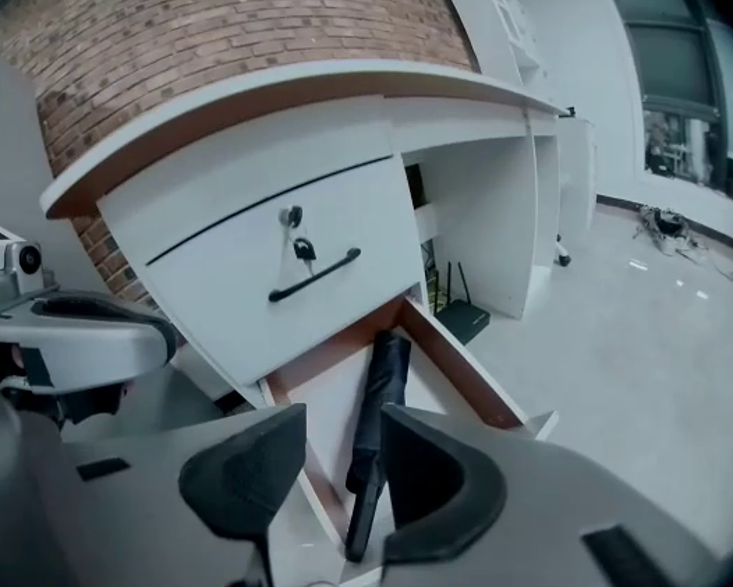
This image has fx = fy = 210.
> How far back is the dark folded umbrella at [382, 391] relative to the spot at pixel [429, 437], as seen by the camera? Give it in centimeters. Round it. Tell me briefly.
23 cm more distance.
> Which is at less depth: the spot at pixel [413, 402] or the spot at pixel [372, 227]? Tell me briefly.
Should be the spot at pixel [372, 227].
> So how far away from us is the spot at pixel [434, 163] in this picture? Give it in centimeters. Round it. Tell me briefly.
Depth: 72 cm.
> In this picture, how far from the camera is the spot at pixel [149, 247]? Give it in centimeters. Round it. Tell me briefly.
Roughly 13 cm from the viewpoint.
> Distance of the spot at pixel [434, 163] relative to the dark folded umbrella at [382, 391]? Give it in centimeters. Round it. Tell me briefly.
Somewhere around 80 cm.
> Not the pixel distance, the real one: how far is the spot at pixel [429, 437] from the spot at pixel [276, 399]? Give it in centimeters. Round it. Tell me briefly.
Looks like 29 cm.
